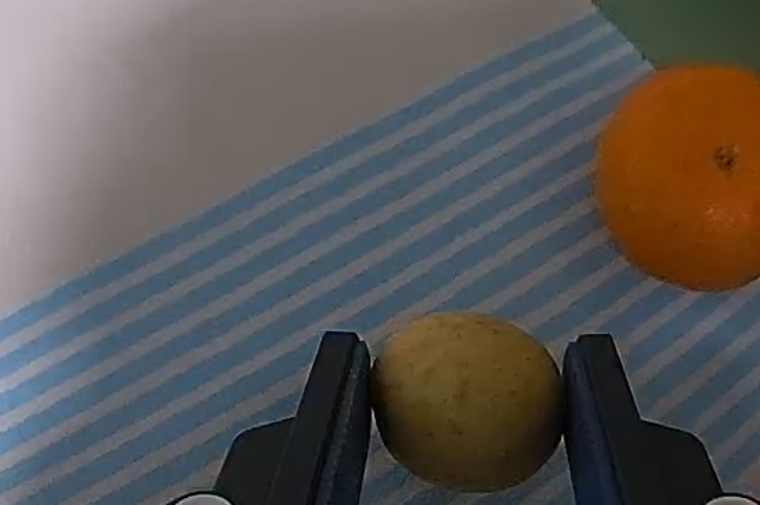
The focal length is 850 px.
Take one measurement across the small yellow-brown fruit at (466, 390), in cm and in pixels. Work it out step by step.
True span ≈ 2.6 cm
Edges: (460, 310), (475, 493)
Span in the image = √((475 − 460)² + (493 − 310)²) = 184 px
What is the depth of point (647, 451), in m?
0.090
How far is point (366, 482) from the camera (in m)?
0.133
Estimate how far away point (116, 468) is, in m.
0.129
